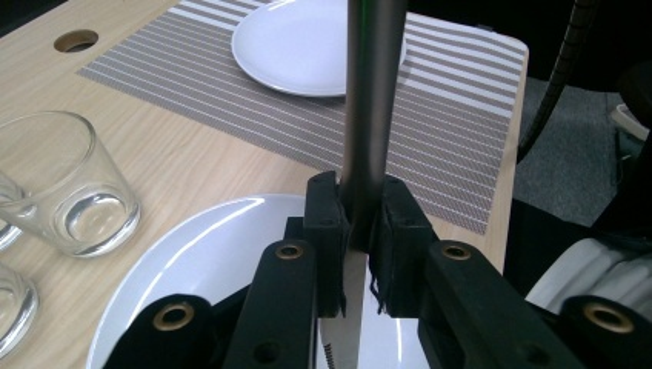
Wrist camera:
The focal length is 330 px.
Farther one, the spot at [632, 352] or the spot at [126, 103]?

the spot at [126, 103]

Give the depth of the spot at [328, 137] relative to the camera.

about 325 mm

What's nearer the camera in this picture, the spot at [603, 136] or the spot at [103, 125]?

the spot at [103, 125]

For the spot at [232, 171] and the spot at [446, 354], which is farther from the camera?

the spot at [232, 171]

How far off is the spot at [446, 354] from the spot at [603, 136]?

about 1603 mm

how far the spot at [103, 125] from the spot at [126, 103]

about 34 mm

